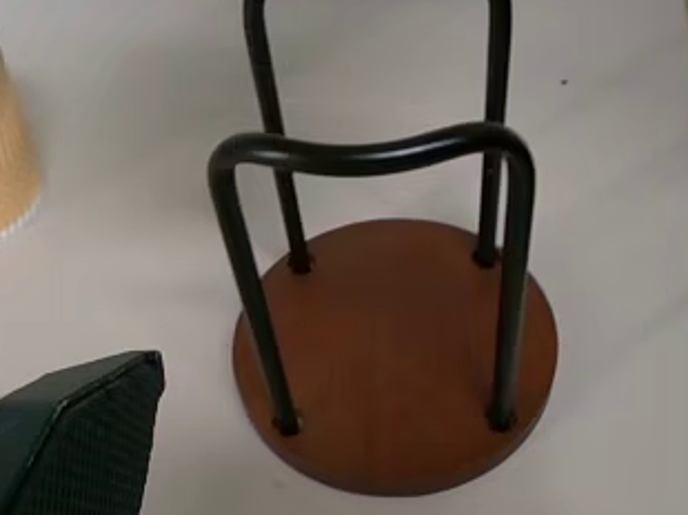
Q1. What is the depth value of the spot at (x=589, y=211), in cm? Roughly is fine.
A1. 32 centimeters, roughly.

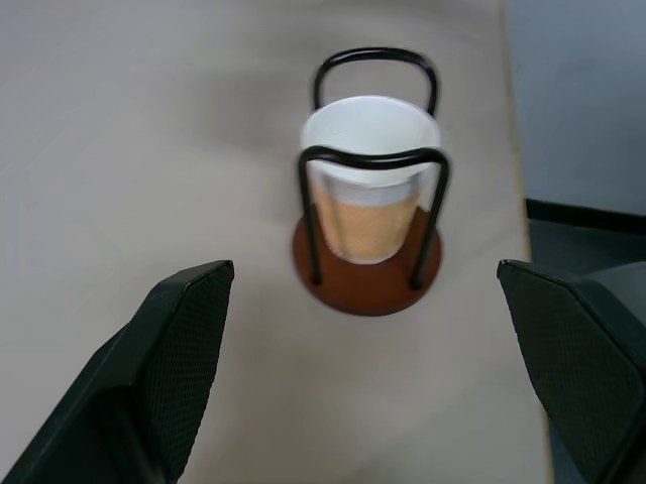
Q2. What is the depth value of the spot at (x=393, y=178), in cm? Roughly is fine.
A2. 19 centimeters, roughly.

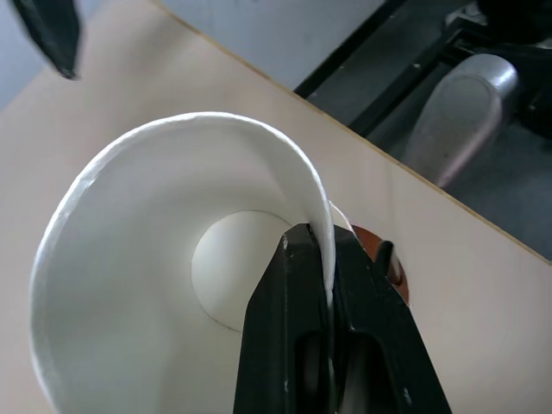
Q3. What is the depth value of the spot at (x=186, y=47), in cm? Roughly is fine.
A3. 40 centimeters, roughly.

